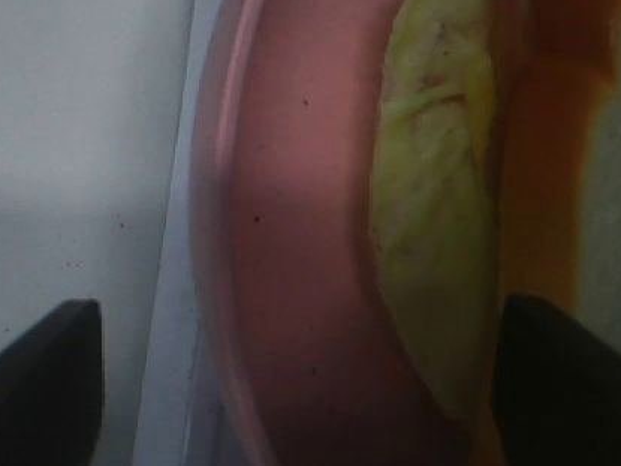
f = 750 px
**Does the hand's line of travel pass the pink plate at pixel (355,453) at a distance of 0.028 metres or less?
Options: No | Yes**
No

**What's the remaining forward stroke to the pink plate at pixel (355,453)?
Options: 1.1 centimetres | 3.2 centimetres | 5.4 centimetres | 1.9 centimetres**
3.2 centimetres

